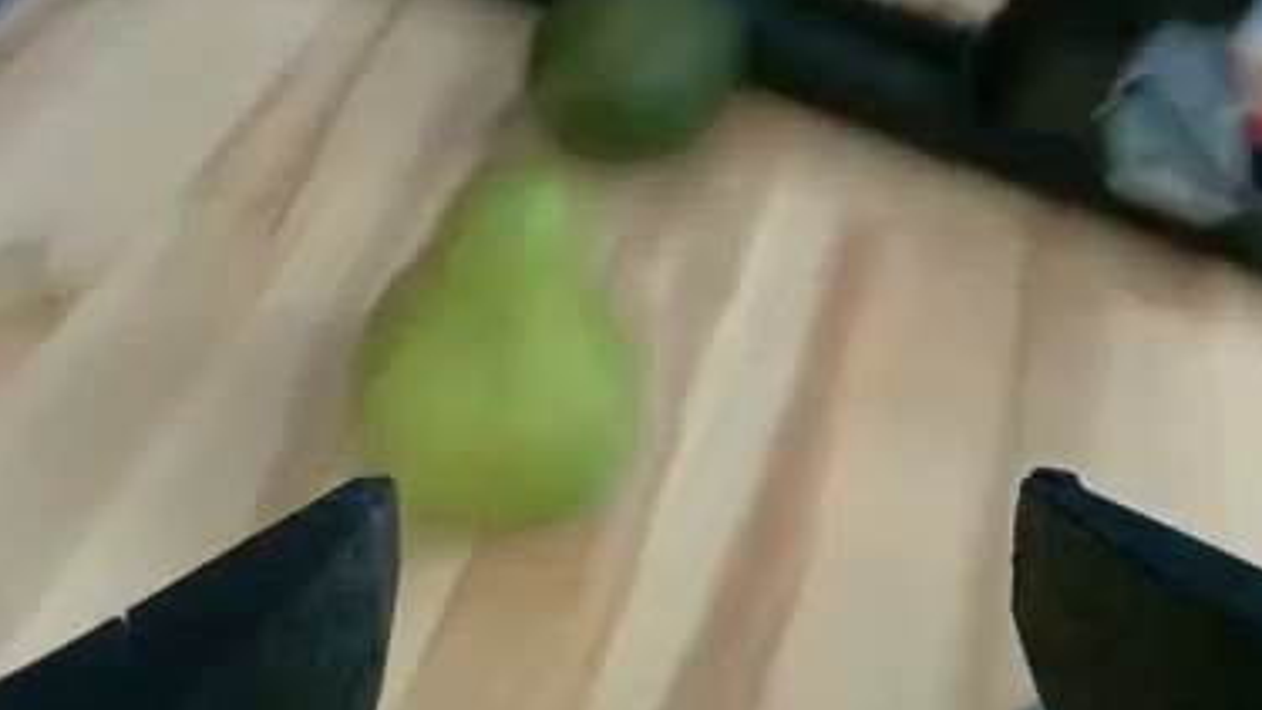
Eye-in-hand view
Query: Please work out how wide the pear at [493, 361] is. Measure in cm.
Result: 6.5
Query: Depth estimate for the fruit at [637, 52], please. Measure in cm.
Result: 35.5
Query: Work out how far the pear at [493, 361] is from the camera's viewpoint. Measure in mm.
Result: 253
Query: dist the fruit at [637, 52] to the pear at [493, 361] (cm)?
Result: 14.6
